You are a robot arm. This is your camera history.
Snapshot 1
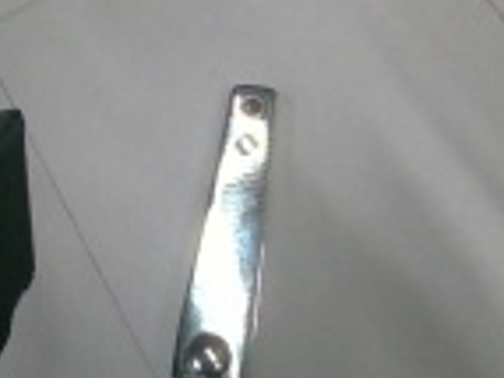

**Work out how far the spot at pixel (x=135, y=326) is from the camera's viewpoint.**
14.1 cm

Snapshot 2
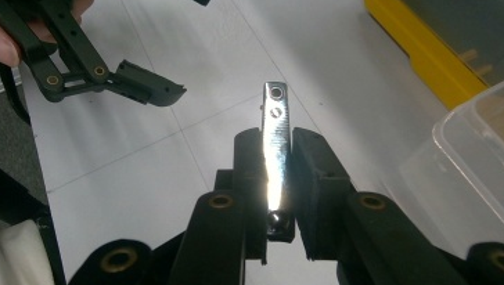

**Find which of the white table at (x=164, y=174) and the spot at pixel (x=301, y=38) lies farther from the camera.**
the spot at pixel (x=301, y=38)

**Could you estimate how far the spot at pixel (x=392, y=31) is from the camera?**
24.0 cm

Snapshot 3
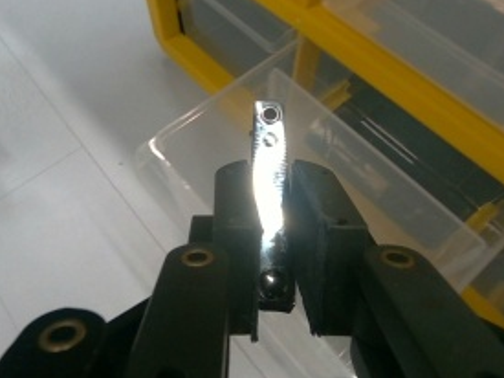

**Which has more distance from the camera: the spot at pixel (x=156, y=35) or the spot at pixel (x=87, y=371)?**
the spot at pixel (x=156, y=35)

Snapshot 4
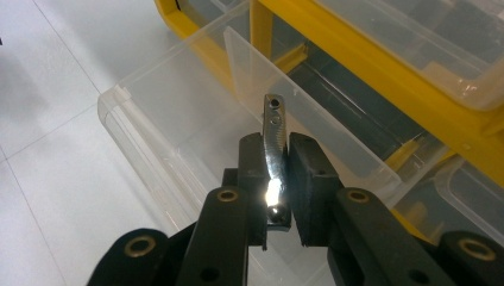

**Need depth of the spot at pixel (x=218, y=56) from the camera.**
15.4 cm

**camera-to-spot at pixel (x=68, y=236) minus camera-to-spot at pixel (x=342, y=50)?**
8.4 cm

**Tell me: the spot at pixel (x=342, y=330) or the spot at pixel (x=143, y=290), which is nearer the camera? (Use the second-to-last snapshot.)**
the spot at pixel (x=342, y=330)

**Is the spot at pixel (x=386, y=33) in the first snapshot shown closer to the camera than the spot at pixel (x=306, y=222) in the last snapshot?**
no

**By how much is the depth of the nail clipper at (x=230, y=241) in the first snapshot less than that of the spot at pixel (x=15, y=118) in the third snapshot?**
15.2 cm

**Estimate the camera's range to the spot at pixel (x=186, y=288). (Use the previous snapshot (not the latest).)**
6.1 cm

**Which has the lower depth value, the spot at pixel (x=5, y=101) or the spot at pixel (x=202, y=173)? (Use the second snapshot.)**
the spot at pixel (x=202, y=173)

